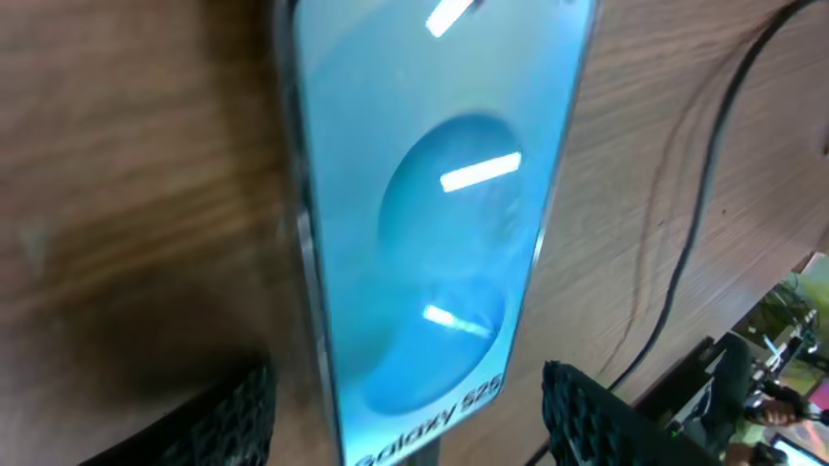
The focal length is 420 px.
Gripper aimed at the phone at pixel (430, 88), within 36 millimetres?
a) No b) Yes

a

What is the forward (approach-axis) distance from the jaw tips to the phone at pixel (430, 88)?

0.8 centimetres

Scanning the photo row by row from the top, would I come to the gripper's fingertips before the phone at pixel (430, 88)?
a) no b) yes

a

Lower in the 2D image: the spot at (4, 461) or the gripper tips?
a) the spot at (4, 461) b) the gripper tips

a

